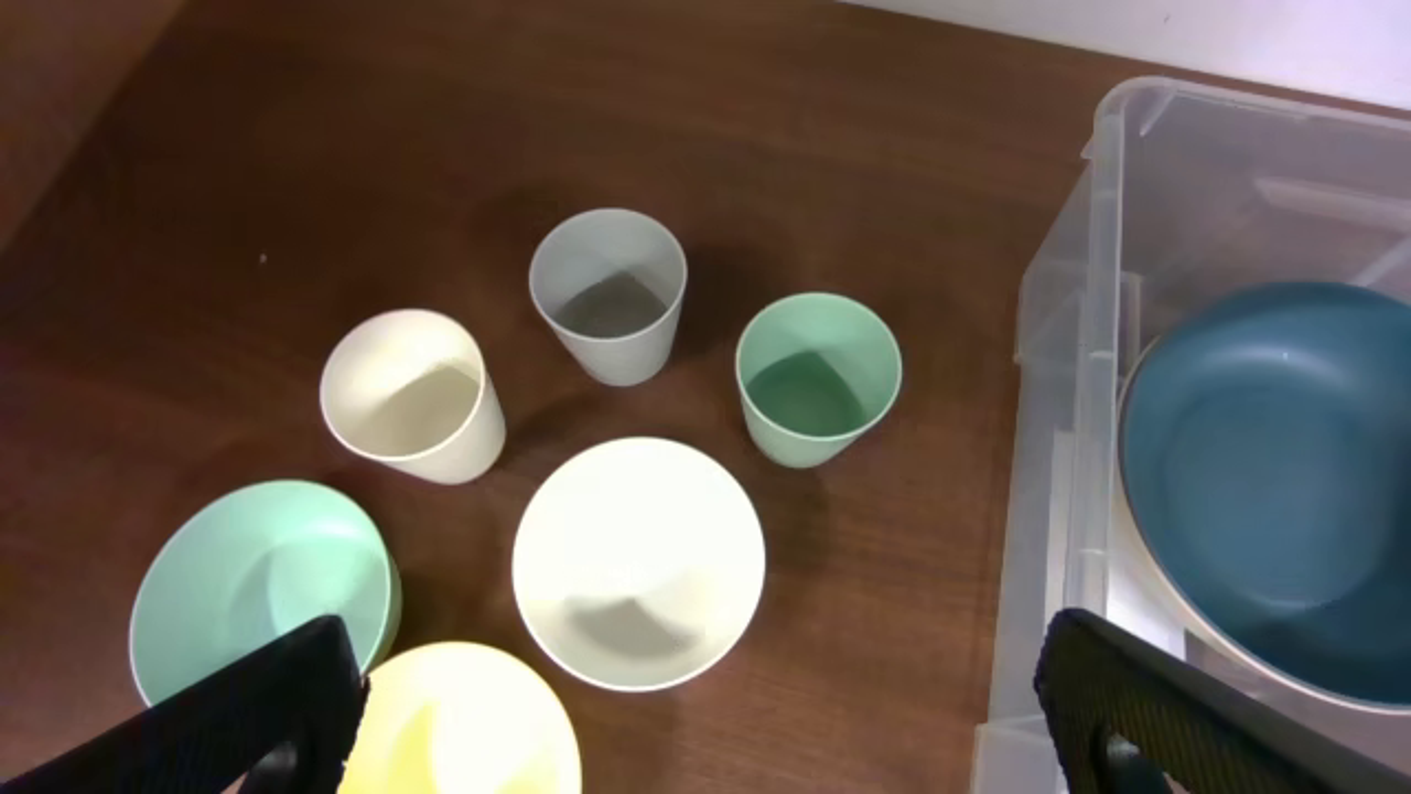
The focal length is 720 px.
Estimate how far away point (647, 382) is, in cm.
42.7
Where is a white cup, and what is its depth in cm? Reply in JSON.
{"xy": [408, 400], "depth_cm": 38.5}
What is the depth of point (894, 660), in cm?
37.0
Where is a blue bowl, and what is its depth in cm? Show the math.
Position in the image: (1266, 406)
Endpoints: (1265, 287), (1265, 669)
Apparent size = 669 − 287 = 382 px
True size ≈ 19.3 cm
Distance from the camera = focal length × true size / apparent size = 720 × 19.3 / 382 = 36.4 cm
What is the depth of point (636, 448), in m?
0.365
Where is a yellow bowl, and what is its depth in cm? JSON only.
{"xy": [468, 728], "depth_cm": 35.4}
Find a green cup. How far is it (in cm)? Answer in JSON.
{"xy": [821, 353], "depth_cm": 39.8}
